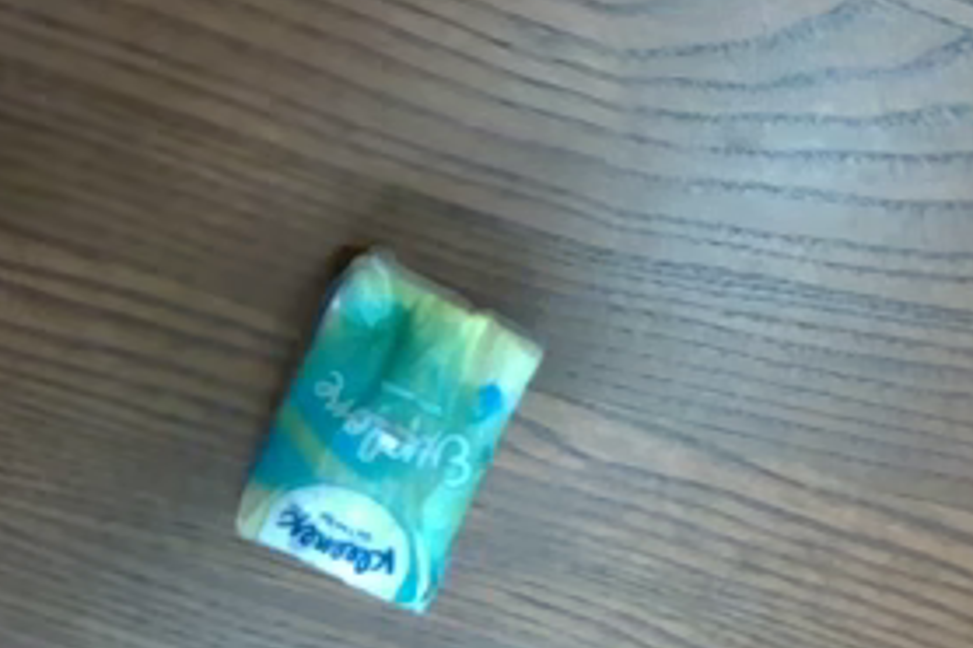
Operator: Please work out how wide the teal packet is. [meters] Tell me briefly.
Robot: I'd estimate 0.049 metres.
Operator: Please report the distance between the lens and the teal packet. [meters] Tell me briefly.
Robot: Depth: 0.263 metres.
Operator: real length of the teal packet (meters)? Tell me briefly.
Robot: Best guess, 0.073 metres.
